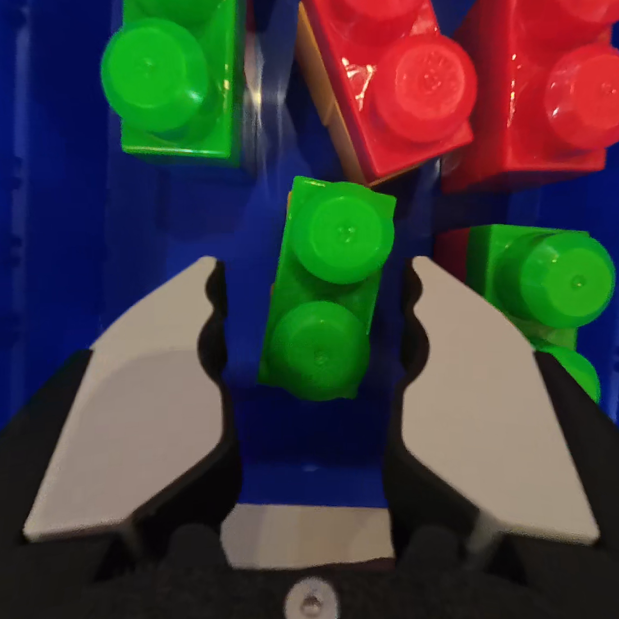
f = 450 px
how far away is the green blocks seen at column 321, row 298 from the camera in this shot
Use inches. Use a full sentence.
Measured from the camera, the green blocks seen at column 321, row 298 is 5 in away.
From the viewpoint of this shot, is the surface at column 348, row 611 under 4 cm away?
No.
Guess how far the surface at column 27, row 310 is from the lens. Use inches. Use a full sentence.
The surface at column 27, row 310 lies at roughly 6 in from the camera.
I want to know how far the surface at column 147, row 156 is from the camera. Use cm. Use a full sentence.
The camera is separated from the surface at column 147, row 156 by 14 cm.
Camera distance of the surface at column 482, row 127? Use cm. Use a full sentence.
The surface at column 482, row 127 lies at roughly 15 cm from the camera.
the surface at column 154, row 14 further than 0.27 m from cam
No.
